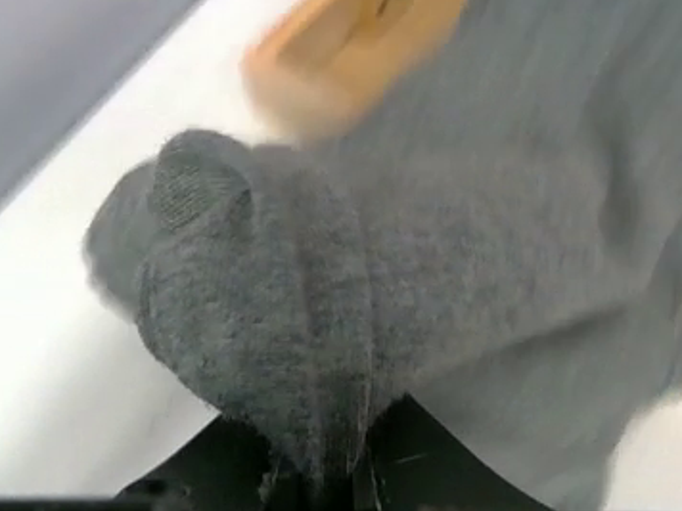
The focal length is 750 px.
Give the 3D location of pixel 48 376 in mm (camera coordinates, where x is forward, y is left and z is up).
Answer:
(483, 192, -77)

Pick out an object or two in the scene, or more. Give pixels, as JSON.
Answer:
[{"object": "grey shorts", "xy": [552, 224]}]

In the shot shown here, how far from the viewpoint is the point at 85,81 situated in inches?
23.41

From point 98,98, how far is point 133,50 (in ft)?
0.163

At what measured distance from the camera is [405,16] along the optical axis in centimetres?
56.6

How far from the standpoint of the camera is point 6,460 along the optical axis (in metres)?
0.452

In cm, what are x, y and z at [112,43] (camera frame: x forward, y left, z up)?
(60.1, 18.1, 16.7)

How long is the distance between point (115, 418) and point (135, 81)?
28.3 centimetres

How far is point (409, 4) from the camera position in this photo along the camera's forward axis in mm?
564

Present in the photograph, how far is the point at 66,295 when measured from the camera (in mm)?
516

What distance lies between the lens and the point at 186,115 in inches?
23.05

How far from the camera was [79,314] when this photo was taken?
1.662 feet

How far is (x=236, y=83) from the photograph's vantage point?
23.55 inches
